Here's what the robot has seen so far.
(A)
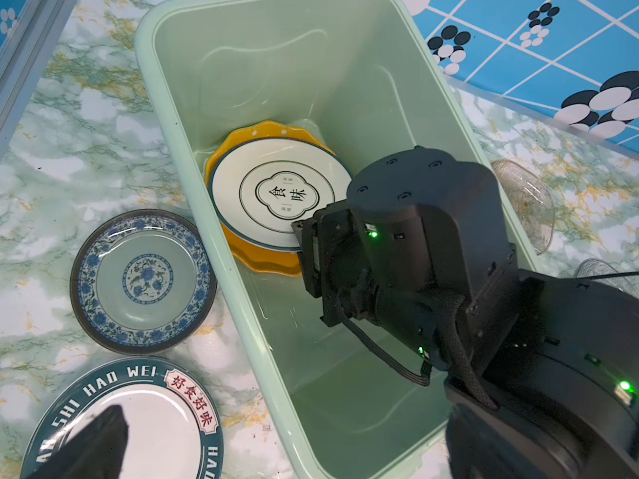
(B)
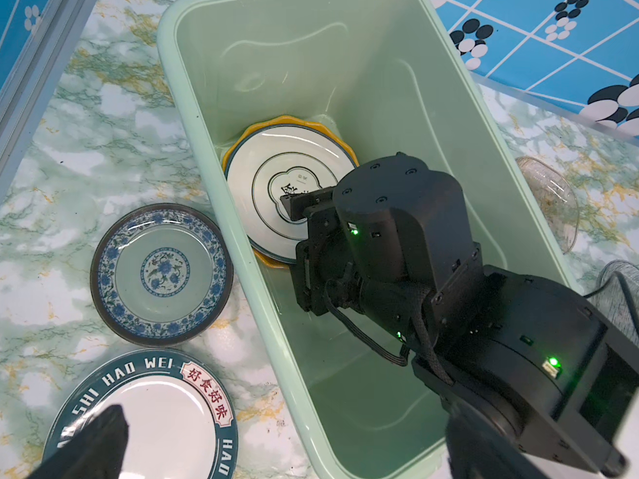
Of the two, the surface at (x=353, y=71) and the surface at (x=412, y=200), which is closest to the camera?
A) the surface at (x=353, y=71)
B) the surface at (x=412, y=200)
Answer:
B
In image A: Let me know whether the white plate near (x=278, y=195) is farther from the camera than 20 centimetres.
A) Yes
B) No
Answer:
A
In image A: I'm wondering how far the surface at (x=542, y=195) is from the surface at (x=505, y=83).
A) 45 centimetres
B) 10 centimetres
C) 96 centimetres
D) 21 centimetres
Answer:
D
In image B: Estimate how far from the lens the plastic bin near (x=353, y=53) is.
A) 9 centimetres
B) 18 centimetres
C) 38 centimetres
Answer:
C
